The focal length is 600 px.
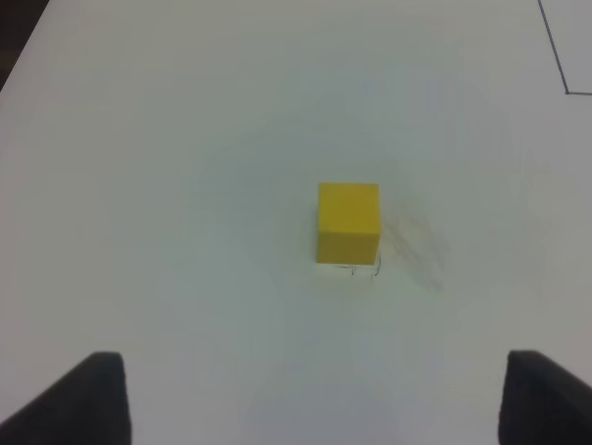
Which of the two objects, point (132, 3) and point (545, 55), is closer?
point (545, 55)

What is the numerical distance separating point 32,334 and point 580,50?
483mm

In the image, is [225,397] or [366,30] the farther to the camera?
[366,30]

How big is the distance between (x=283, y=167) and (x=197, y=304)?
126 mm

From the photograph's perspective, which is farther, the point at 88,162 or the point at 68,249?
the point at 88,162

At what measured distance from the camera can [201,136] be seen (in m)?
0.47

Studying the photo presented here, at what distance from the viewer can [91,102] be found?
489 millimetres

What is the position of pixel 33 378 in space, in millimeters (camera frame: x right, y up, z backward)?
(-156, -93, -362)

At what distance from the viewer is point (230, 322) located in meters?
0.38

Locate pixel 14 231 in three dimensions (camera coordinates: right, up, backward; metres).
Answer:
(-0.196, -0.006, -0.421)

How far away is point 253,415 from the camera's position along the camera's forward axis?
0.35 meters

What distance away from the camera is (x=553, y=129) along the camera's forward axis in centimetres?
46.8

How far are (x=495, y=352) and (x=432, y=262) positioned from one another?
70mm

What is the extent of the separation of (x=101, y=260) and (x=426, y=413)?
9.07 inches

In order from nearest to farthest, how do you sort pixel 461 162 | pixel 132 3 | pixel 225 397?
pixel 225 397, pixel 461 162, pixel 132 3

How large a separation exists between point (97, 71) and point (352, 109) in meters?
0.22

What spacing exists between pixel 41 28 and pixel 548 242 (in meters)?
0.46

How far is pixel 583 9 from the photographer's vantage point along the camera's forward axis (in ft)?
1.80

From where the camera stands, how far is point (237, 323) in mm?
380

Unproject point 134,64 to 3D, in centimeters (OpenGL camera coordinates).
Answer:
(-13.8, 13.5, -51.4)

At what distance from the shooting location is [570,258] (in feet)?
1.33

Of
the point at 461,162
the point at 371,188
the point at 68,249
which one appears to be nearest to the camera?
the point at 371,188

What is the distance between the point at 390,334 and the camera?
37.5 cm
